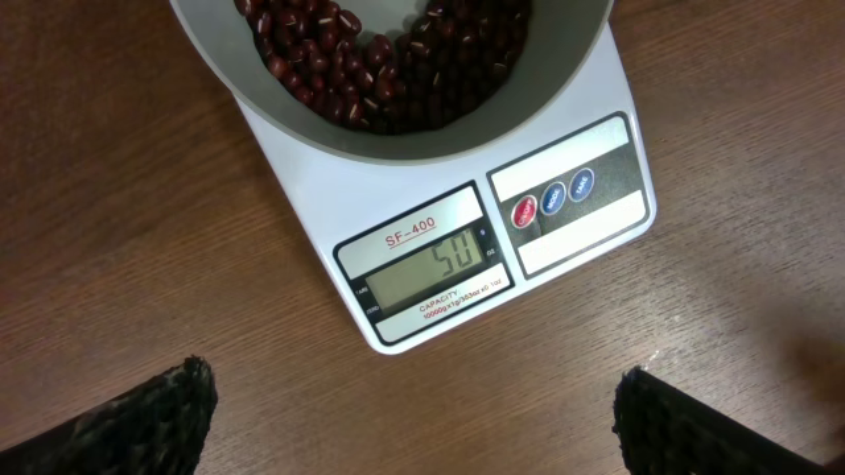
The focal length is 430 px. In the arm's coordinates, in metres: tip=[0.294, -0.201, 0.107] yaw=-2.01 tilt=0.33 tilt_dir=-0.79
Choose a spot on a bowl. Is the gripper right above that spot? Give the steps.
Bowl: at (573, 34)
Spot straight below the gripper: (395, 282)
Gap right in the picture ≈ 0.055 m
Gap up in the picture ≈ 0.093 m
Picture right, in the arm's axes = (cos(yaw), sin(yaw)) = (cos(-2.01), sin(-2.01)) = (-0.425, -0.905)
Picture up, in the arm's axes = (-sin(yaw), cos(yaw)) = (0.905, -0.425)
Move = gap right × picture right + gap up × picture up = 0.055 × (-0.425, -0.905) + 0.093 × (0.905, -0.425) = (0.061, -0.089) m
New position = tip + move = (0.294, -0.201) + (0.061, -0.089) = (0.355, -0.290) m
Length of the move = √(0.061² + (-0.089)²) = 0.108 m
Lined up (within 0.02 m)? 0.108 ≥ 0.02, so no
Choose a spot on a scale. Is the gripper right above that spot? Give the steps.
Scale: at (441, 236)
Spot straight below the gripper: (395, 282)
Gap right in the picture ≈ 0.020 m
Gap up in the picture ≈ 0.021 m
Picture right, in the arm's axes = (cos(yaw), sin(yaw)) = (cos(-2.01), sin(-2.01)) = (-0.425, -0.905)
Picture up, in the arm's axes = (-sin(yaw), cos(yaw)) = (0.905, -0.425)
Move = gap right × picture right + gap up × picture up = 0.020 × (-0.425, -0.905) + 0.021 × (0.905, -0.425) = (0.011, -0.027) m
New position = tip + move = (0.294, -0.201) + (0.011, -0.027) = (0.305, -0.228) m
Length of the move = √(0.011² + (-0.027)²) = 0.029 m
Lined up (within 0.02 m)? 0.029 ≥ 0.02, so no
